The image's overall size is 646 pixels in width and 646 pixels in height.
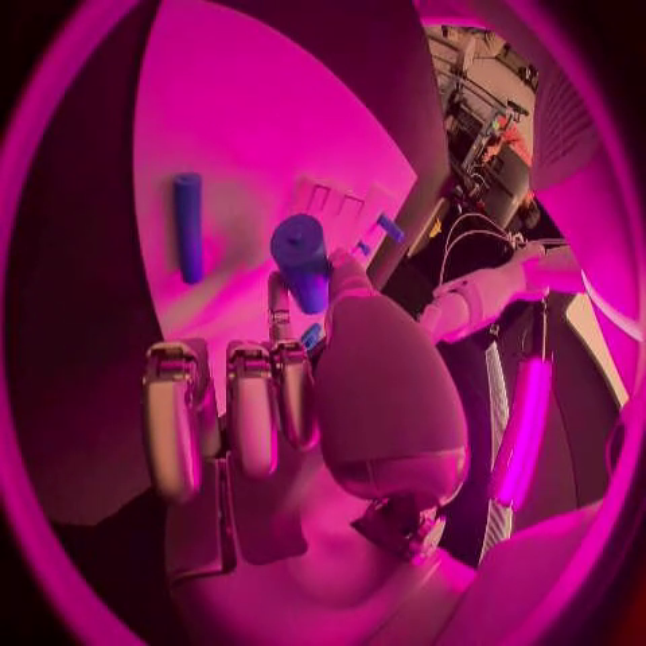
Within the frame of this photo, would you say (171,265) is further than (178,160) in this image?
Yes

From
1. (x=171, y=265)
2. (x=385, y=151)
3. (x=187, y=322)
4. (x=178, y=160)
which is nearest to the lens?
(x=178, y=160)

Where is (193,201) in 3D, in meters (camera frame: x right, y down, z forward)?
(-0.058, -0.045, 0.065)

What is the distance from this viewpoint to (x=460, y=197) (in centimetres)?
49.3

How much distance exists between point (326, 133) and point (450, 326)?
368 mm

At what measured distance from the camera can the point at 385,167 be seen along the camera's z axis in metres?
0.183

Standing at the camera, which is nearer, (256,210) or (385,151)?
(256,210)

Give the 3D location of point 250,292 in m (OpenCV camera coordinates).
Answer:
(-0.062, -0.022, 0.160)

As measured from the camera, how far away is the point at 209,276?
11.5 centimetres

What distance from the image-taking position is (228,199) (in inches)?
3.62

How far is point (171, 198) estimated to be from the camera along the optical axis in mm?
66

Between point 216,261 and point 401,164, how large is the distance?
256 millimetres

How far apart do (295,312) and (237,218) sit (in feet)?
0.531

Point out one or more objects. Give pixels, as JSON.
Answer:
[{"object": "small blue peg", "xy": [300, 260]}]

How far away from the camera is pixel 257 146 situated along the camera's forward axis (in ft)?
0.270

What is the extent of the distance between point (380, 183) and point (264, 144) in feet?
0.555

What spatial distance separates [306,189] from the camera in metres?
0.123

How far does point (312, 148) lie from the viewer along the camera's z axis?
0.353 feet
